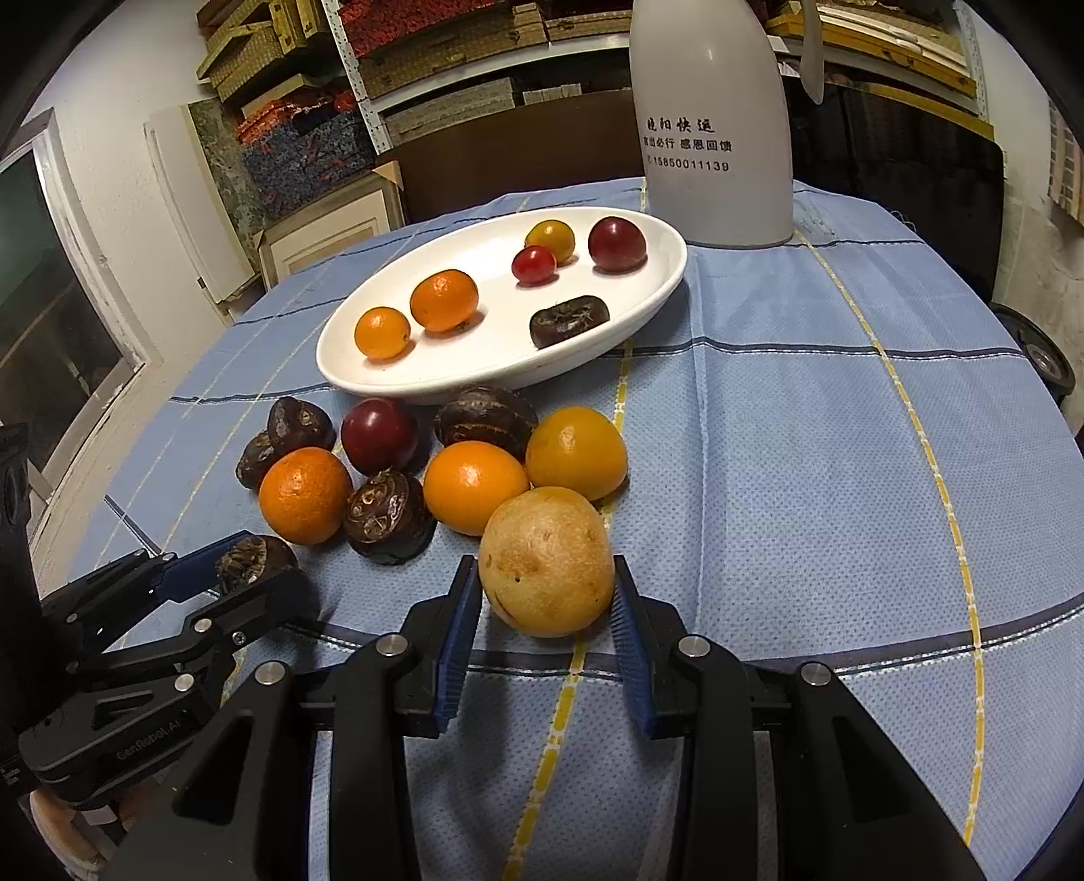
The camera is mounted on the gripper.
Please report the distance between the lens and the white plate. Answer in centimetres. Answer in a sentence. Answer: The distance from the camera to the white plate is 24.3 cm.
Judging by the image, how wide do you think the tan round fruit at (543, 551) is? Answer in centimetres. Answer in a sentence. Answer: The breadth of the tan round fruit at (543, 551) is about 3.6 cm.
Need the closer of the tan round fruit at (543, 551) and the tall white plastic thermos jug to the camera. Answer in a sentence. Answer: Comparing how far the tan round fruit at (543, 551) and the tall white plastic thermos jug are from the camera, the nearer is the tan round fruit.
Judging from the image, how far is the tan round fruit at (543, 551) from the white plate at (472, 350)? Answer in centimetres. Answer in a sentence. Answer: From the tan round fruit at (543, 551) to the white plate at (472, 350) it is 17.3 cm.
